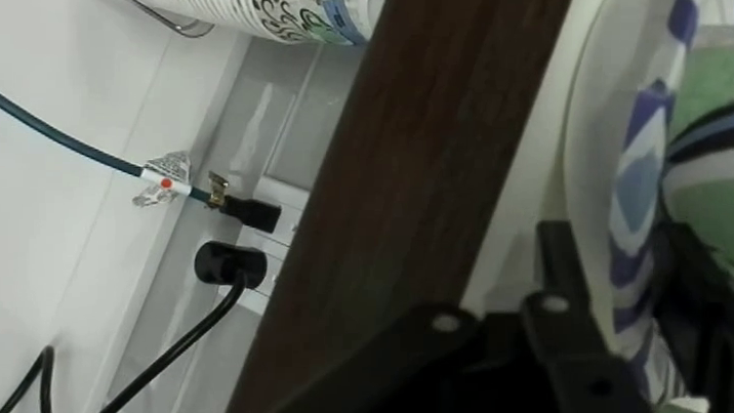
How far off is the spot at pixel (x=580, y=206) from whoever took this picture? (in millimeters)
178mm
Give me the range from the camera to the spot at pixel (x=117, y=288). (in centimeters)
80.6cm
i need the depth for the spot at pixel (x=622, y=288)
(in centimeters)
15.0cm
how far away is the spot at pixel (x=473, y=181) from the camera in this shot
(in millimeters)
175mm
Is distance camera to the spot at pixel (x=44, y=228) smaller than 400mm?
no
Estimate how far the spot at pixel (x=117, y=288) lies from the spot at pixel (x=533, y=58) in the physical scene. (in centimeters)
70.6cm
